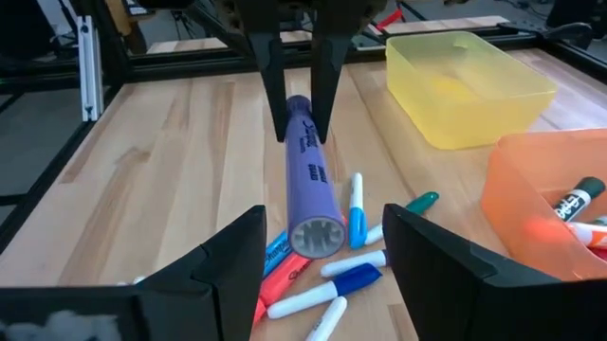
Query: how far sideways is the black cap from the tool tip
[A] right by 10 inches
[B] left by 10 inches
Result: [A] right by 10 inches
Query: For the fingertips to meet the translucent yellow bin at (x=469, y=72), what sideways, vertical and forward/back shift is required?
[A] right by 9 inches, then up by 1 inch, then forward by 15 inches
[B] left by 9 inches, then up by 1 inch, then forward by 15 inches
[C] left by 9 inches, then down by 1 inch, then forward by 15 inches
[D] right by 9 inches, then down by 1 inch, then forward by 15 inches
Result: [A] right by 9 inches, then up by 1 inch, then forward by 15 inches
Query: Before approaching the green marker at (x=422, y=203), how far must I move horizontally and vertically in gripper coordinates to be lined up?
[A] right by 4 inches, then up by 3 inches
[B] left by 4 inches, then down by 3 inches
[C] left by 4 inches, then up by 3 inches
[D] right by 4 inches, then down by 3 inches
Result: [D] right by 4 inches, then down by 3 inches
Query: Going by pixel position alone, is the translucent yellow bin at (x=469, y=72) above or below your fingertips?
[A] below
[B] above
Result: [B] above
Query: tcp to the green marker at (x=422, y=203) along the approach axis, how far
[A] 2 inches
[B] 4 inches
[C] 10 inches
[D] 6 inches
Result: [D] 6 inches
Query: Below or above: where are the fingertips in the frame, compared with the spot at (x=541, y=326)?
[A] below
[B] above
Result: [B] above
